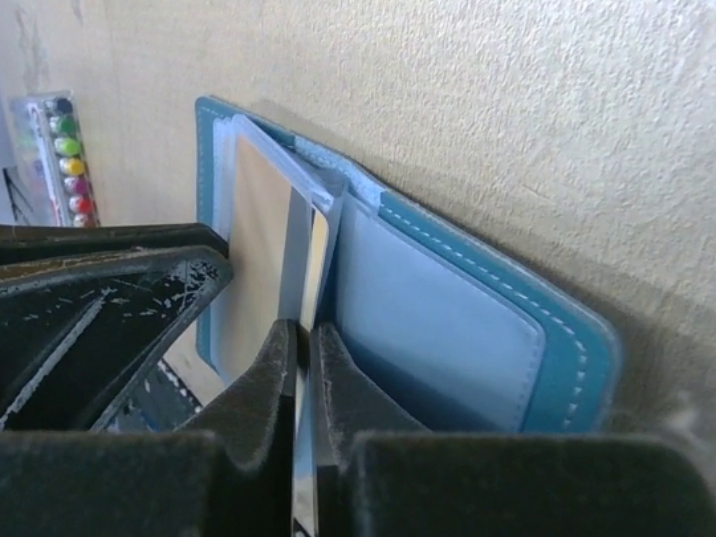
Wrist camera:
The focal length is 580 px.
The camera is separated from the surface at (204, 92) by 19.0 cm.
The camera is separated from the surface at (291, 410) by 8.6 cm.
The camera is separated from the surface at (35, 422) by 15.5 cm.
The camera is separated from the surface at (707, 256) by 8.3 cm.
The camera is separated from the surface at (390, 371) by 13.2 cm.
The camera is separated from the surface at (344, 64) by 13.1 cm.
